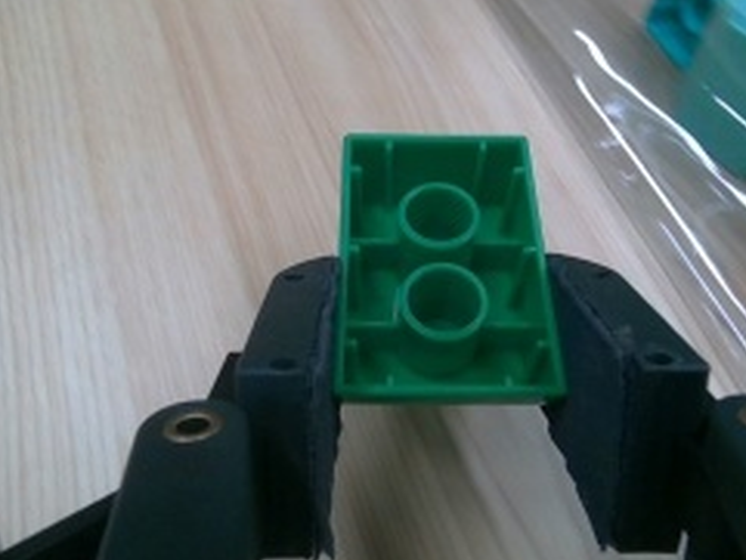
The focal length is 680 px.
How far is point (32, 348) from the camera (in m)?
0.135
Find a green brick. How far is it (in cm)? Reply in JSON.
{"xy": [447, 338], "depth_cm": 8.3}
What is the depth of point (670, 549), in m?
0.075
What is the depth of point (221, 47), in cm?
18.6
